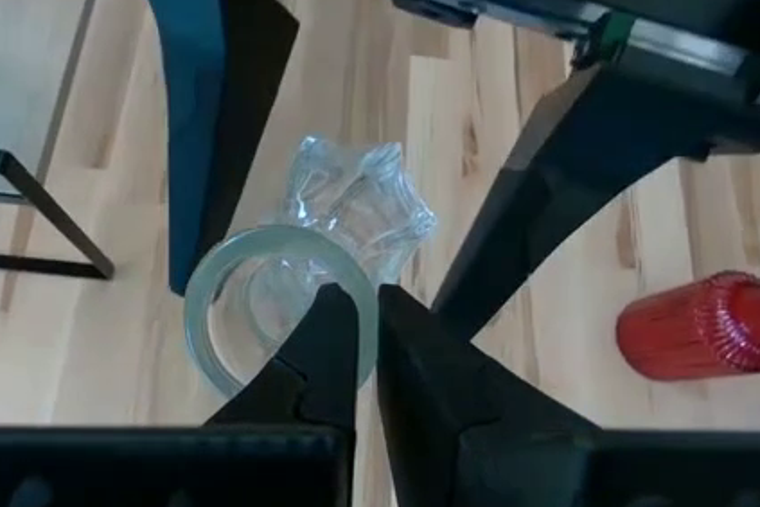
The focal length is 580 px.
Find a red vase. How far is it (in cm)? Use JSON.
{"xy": [715, 326], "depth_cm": 32.1}
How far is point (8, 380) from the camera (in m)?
0.378
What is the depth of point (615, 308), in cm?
42.0
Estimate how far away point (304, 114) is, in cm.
45.9
